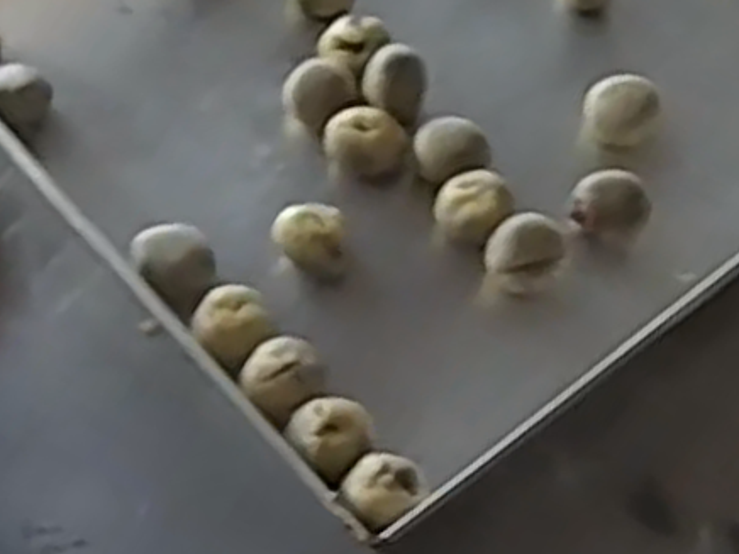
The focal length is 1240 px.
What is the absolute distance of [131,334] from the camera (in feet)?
2.043

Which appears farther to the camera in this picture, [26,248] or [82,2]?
[82,2]

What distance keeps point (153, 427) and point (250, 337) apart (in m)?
0.063

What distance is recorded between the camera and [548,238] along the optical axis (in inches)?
25.00

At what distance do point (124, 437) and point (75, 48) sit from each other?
11.09 inches

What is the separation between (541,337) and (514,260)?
0.042 meters

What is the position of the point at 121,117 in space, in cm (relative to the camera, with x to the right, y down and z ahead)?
(-15.1, -9.6, 78.0)

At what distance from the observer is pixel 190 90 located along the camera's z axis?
791 millimetres

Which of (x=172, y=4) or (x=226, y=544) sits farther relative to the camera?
(x=172, y=4)

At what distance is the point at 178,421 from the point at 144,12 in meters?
0.298

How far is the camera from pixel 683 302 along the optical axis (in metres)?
0.605

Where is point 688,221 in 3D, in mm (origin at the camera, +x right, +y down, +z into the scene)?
(172, -30, 665)

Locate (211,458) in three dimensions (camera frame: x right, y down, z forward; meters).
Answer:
(-0.074, 0.085, 0.583)

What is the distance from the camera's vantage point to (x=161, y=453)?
23.12 inches

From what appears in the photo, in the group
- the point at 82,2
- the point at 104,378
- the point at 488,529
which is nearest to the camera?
the point at 488,529

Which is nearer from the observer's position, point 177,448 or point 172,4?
point 177,448

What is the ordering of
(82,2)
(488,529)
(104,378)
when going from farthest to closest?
(82,2) → (104,378) → (488,529)

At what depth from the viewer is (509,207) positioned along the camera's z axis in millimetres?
638

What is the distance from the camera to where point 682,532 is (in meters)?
0.556

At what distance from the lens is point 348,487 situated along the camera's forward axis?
1.807 feet

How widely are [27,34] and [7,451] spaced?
10.95 inches

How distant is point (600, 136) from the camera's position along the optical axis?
68.6cm

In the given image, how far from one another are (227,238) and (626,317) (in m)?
0.276
